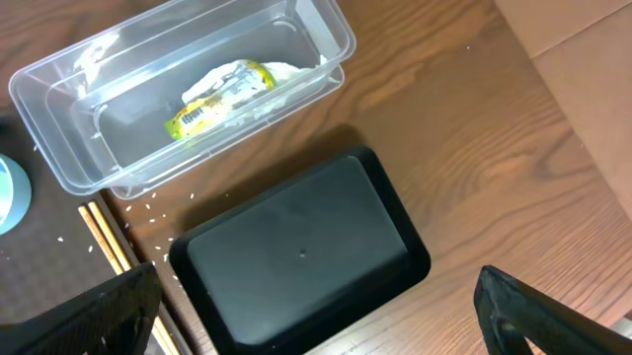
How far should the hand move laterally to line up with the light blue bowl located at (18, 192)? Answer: It comes to 31.7cm left.
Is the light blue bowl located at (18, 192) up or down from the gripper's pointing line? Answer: It's down in the gripper's frame.
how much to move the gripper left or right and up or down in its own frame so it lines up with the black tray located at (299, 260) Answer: The gripper should go 1.9cm left and 19.6cm down.
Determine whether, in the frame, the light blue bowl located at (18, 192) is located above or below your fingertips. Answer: The light blue bowl located at (18, 192) appears above the fingertips in the frame.
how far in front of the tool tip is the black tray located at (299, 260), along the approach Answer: That'd be 25.3cm.
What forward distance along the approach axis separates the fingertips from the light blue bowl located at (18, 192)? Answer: The light blue bowl located at (18, 192): 22.7cm.
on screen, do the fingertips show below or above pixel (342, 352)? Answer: In the 2D image, the fingertips are above pixel (342, 352).
